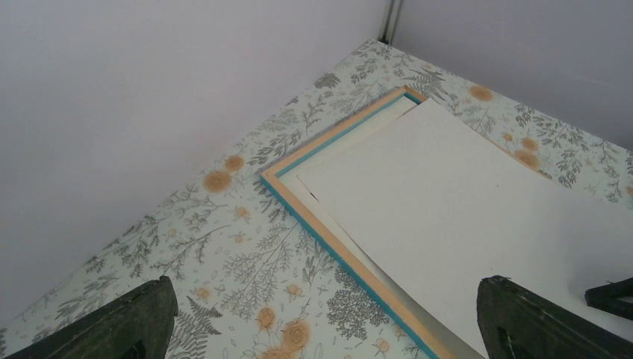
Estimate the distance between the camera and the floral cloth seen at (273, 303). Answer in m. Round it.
approx. 0.38m
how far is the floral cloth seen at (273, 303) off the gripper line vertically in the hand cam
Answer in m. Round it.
down 0.22m
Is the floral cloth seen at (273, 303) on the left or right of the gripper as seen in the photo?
left
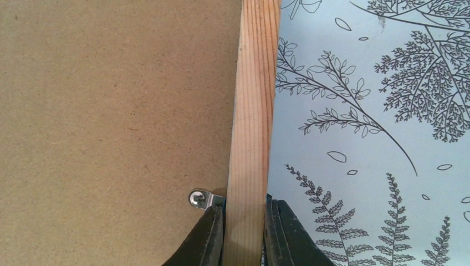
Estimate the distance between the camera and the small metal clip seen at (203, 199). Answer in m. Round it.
approx. 0.11m
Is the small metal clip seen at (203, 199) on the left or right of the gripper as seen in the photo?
left
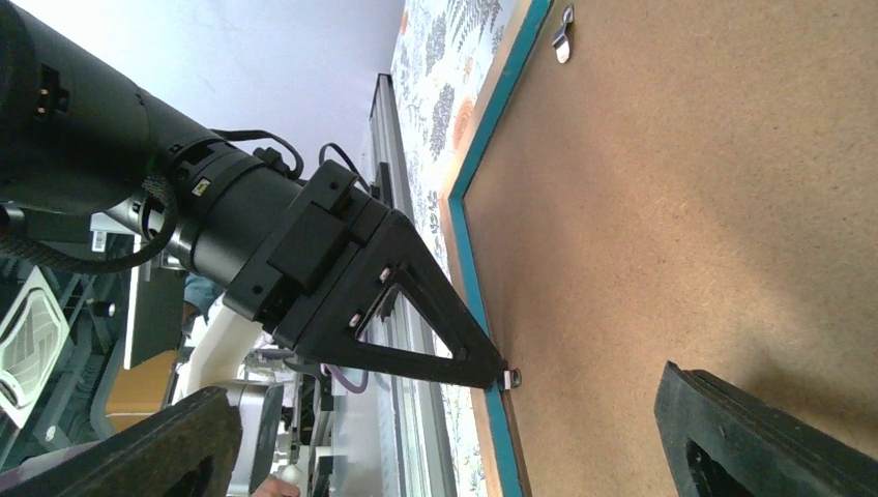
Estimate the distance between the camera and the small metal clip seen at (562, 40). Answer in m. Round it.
approx. 0.18m
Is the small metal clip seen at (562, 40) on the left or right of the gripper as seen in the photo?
right
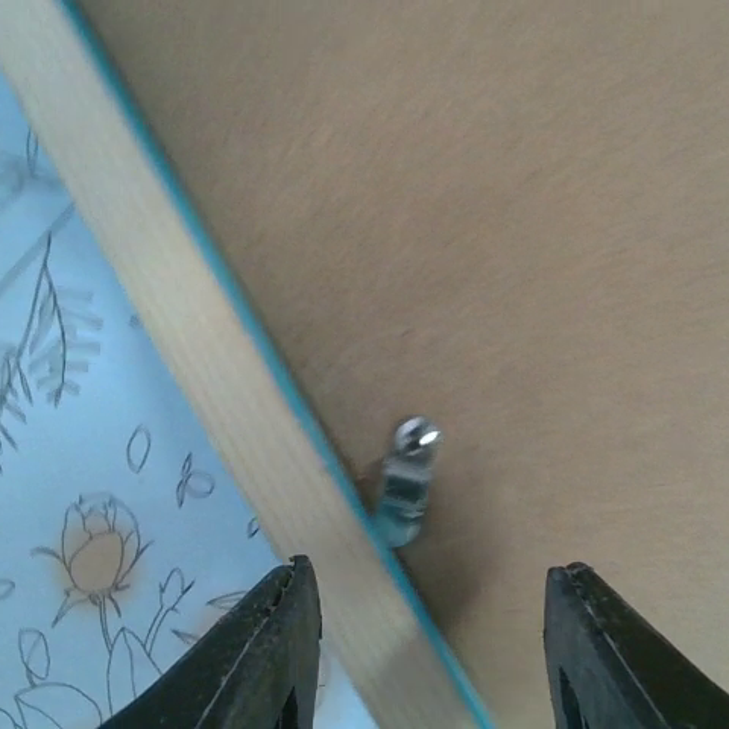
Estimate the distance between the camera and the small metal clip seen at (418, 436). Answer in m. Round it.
approx. 0.12m
